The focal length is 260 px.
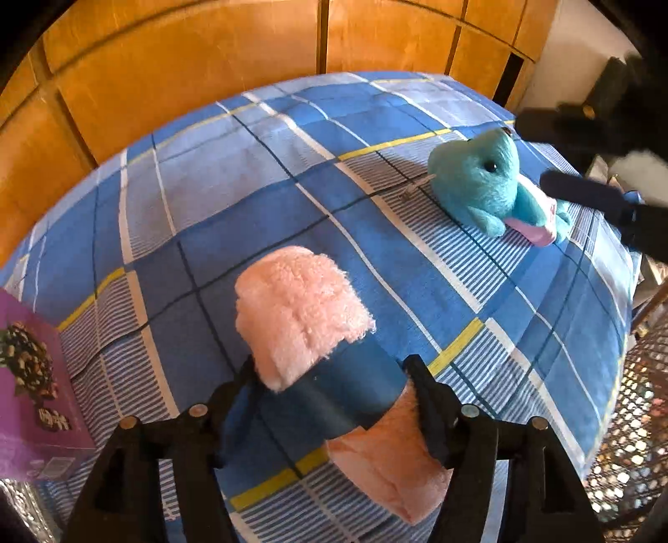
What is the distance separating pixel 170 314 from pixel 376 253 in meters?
0.128

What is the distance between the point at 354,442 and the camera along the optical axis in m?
0.087

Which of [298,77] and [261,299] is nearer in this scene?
[261,299]

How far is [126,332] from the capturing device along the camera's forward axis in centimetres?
11.8

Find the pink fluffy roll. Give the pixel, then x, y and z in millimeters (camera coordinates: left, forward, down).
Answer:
(301,318), at (11, 94, 10)

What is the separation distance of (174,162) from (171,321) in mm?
160

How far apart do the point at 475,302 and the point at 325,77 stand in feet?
1.219

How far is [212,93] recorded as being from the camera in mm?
247

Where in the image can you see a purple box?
(29,376)

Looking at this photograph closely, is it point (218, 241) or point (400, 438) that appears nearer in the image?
point (400, 438)

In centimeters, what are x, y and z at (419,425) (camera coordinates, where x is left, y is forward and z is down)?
(-3.4, 8.5, 5.1)

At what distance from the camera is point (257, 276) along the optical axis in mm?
101

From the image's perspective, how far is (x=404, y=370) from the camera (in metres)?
0.106

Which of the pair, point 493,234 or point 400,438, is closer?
point 400,438

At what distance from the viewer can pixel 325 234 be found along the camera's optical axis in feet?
0.509

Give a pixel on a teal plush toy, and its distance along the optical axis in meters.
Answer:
[480,188], 0.130 meters

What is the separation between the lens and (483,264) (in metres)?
0.153

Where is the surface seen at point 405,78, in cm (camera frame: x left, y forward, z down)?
(-12.6, 31.4, -36.6)

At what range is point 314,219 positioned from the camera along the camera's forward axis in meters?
0.160

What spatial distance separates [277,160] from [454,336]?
18.1cm

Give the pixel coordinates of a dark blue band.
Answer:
(355, 397)
